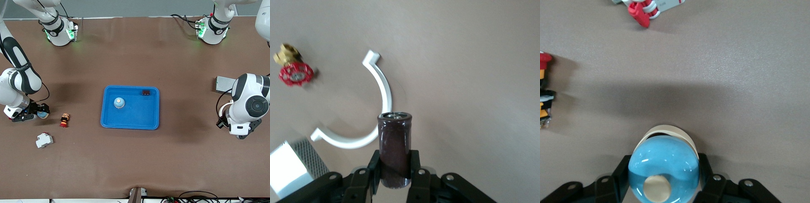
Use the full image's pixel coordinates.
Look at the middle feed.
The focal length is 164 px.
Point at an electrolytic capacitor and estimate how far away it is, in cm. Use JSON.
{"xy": [395, 144], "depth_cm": 13.1}
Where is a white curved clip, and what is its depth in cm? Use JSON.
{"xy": [384, 93], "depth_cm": 25.9}
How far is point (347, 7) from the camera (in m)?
0.27
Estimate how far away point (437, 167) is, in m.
0.28
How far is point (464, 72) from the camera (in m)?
0.25
